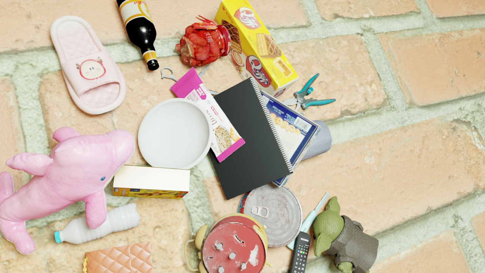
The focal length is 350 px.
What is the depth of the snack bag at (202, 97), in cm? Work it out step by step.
Endpoints: (180, 78), (232, 153)
Actual span ≈ 18.7 cm
Span in the image = √((232 - 180)² + (153 - 78)²) = 91 px
Distance from the camera = focal length × actual span / span in the image = 350 × 18.7 / 91 = 71.9 cm
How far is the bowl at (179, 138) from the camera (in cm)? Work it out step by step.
Endpoints: (137, 133), (212, 133)
Actual span ≈ 14.9 cm
Span in the image = 212 - 137 = 75 px
Distance from the camera = focal length × actual span / span in the image = 350 × 14.9 / 75 = 69.5 cm
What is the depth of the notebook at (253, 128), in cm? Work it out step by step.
Endpoints: (222, 91), (262, 186)
Actual span ≈ 20.6 cm
Span in the image = √((262 - 222)² + (186 - 91)²) = 103 px
Distance from the camera = focal length × actual span / span in the image = 350 × 20.6 / 103 = 70.0 cm
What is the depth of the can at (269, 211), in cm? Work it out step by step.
Endpoints: (252, 190), (295, 238)
Actual span ≈ 13.4 cm
Span in the image = √((295 - 252)² + (238 - 190)²) = 64 px
Distance from the camera = focal length × actual span / span in the image = 350 × 13.4 / 64 = 73.3 cm
